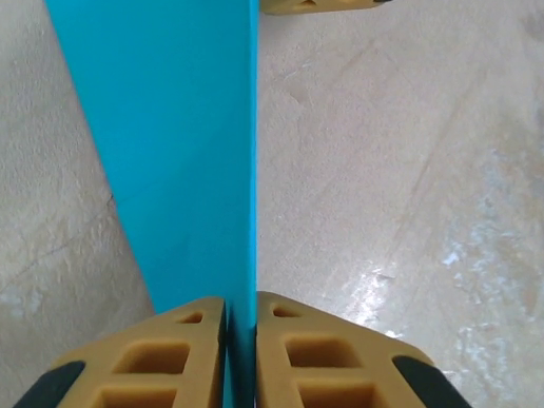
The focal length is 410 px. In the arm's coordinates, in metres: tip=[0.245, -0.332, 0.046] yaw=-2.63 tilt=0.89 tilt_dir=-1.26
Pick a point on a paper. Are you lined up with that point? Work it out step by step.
Paper: pixel (173, 100)
Where the gripper would land, going straight down: (235, 310)
Error right in the picture ≈ -0.018 m
Error up in the picture ≈ 0.055 m
Picture right, in the arm's axes = (cos(yaw), sin(yaw)) = (cos(-2.63), sin(-2.63)) = (-0.872, -0.490)
Picture up, in the arm's axes = (-sin(yaw), cos(yaw)) = (0.490, -0.872)
Move = error right * picture right + error up * picture up = -0.018 * (-0.872, -0.490) + 0.055 * (0.490, -0.872) = (0.043, -0.039) m
Goal = tip + move = (0.245, -0.332) + (0.043, -0.039) = (0.288, -0.371) m
Distance to move = sqrt(0.043^2 + (-0.039)^2) = 0.058 m
Lined up (within 0.02 m)? 0.058 >= 0.02, so no
